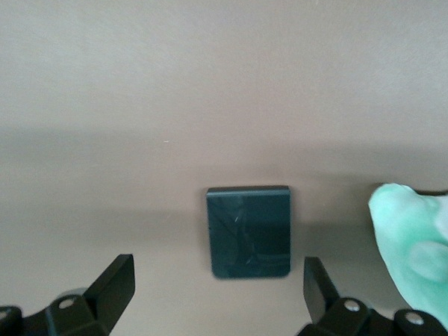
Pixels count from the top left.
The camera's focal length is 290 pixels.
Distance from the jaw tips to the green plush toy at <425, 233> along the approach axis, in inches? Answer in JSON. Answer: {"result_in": 0.7}
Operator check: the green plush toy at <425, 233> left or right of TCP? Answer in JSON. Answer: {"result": "right"}
